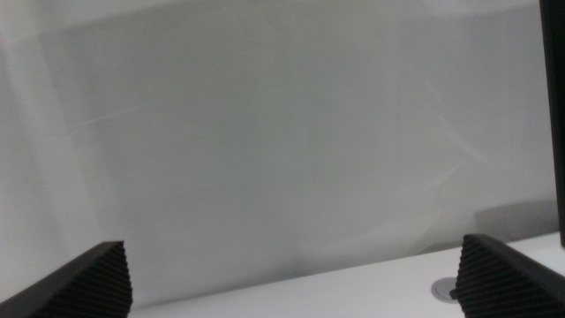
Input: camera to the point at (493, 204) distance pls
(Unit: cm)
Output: 68.5 centimetres.
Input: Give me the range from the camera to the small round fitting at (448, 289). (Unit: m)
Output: 0.557 metres.
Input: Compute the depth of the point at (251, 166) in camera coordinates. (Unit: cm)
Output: 60.7 centimetres.
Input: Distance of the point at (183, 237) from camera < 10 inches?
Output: No.
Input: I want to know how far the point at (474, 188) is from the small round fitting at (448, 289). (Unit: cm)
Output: 19.9 centimetres.
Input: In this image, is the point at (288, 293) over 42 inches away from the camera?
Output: No.
